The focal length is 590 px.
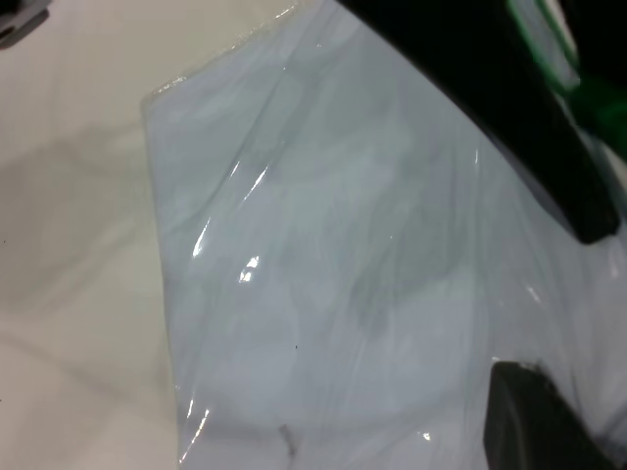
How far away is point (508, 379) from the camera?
11.4 cm

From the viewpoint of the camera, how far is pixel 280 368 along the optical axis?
0.253 meters

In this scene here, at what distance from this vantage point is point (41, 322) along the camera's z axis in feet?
1.086

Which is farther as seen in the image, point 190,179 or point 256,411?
point 190,179

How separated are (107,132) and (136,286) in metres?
0.122

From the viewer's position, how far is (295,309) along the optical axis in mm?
262

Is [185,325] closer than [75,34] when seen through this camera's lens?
Yes

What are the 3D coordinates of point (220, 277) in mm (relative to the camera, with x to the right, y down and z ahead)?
(-43, 18, 290)

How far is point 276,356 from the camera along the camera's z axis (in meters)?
0.257

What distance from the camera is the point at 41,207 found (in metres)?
0.377

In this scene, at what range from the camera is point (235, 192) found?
0.311 m

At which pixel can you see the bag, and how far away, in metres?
[323, 245], 0.269 metres

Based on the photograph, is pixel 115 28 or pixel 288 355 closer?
pixel 288 355

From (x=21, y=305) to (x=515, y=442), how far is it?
31.8 centimetres

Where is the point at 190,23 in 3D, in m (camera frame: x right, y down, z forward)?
(-0.077, -0.142, 0.391)

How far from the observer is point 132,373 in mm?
287

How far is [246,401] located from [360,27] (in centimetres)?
20.2

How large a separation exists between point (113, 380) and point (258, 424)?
8.6 cm
